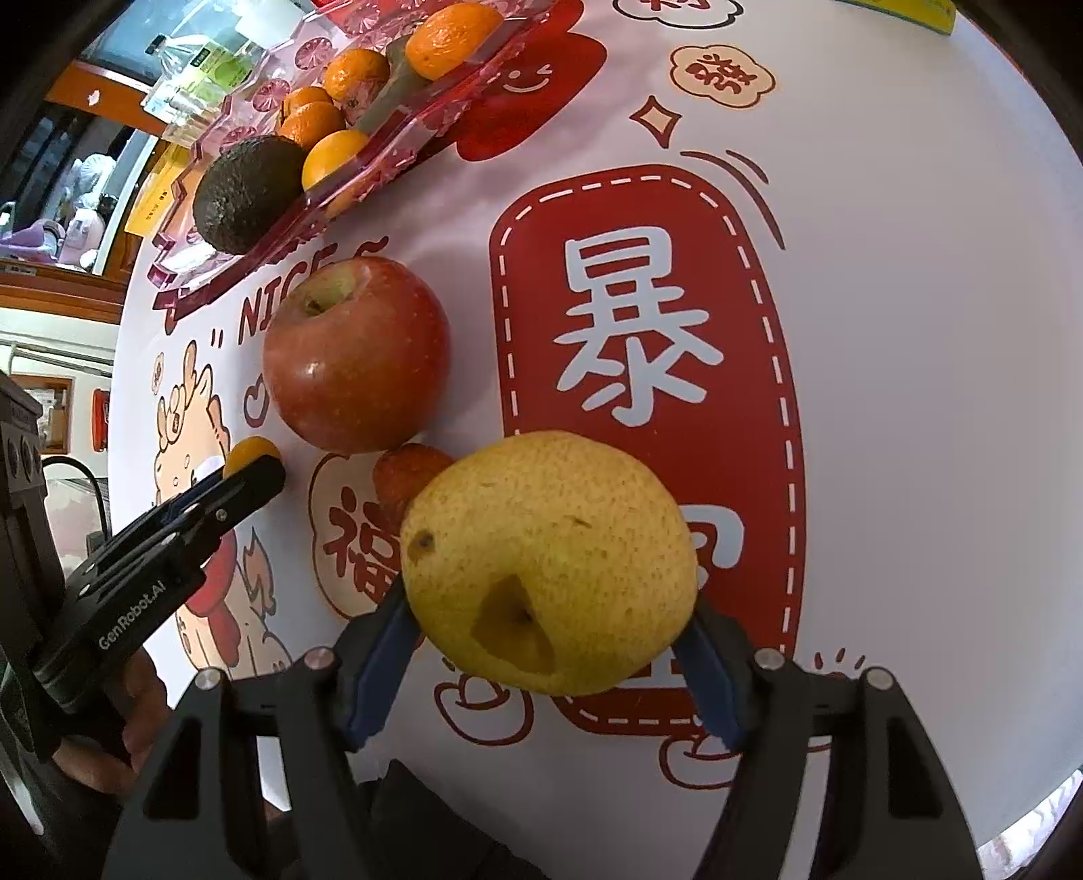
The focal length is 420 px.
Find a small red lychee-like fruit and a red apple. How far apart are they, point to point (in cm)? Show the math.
Small red lychee-like fruit: at (409, 475), depth ≈ 12.2 cm
Red apple: at (356, 356), depth ≈ 10.0 cm
Offset in the image plane ≈ 3.3 cm
Depth offset = 12.2 - 10.0 = 2.2 cm
Distance = √(offset in the image plane² + depth offset²) = √(3.3² + 2.2²) = 4.0 cm
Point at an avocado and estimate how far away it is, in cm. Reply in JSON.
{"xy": [248, 191], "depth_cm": 10.3}
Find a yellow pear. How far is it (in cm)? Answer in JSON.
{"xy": [550, 561], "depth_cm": 8.0}
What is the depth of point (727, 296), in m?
0.117
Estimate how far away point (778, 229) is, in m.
0.110
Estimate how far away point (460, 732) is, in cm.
15.0
